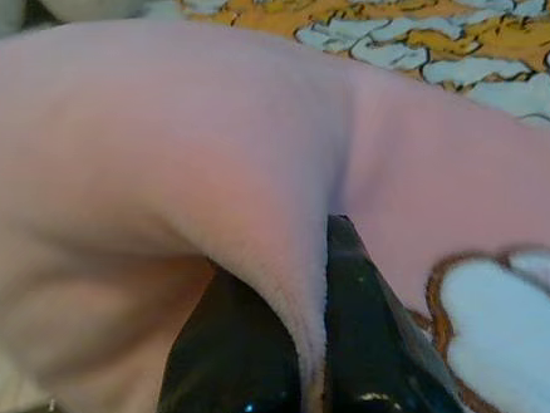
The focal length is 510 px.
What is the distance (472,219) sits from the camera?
13.0 centimetres

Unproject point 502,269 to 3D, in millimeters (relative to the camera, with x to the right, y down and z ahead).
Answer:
(52, 14, 120)

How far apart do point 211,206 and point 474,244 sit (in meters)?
0.080

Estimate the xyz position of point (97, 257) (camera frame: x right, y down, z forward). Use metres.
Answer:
(-0.033, 0.010, 0.094)

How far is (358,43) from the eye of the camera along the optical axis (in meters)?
0.758

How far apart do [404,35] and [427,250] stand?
72.3cm

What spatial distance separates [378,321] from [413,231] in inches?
2.50

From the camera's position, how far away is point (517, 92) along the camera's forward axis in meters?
0.572

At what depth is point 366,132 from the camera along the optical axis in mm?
133

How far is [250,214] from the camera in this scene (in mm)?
66

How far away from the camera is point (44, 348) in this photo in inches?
4.31

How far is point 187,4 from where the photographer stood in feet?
3.344

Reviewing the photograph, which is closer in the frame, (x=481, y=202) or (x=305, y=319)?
(x=305, y=319)

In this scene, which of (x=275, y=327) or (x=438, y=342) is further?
(x=438, y=342)

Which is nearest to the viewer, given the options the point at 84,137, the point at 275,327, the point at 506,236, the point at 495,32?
the point at 275,327

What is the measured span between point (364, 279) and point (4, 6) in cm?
106.9

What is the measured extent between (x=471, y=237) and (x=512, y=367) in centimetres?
3.3

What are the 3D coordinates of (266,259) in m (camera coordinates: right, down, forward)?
(-0.001, 0.006, 0.063)

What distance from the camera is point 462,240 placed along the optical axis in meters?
0.124

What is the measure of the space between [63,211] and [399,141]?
0.280ft

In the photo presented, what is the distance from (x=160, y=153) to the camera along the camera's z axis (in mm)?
79

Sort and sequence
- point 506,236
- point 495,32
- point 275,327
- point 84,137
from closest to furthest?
point 275,327
point 84,137
point 506,236
point 495,32
